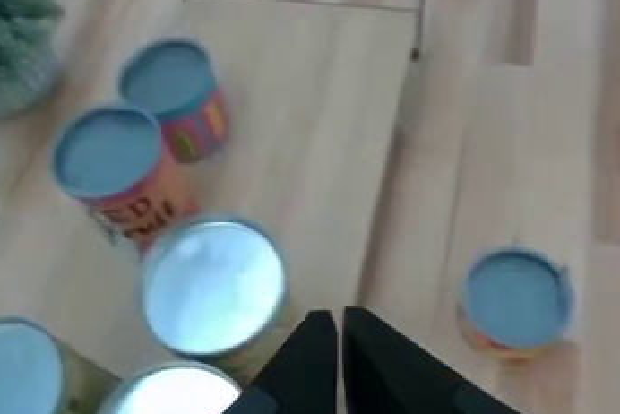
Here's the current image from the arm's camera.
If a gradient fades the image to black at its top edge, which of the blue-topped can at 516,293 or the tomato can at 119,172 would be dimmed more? the tomato can
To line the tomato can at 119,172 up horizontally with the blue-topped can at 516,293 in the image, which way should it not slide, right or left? left
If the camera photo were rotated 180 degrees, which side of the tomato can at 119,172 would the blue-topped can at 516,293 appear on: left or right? left
